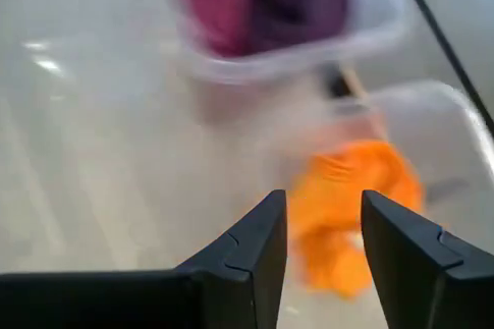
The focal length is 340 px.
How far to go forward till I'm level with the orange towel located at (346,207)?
148 millimeters

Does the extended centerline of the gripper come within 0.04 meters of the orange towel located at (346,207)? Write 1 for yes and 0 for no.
0

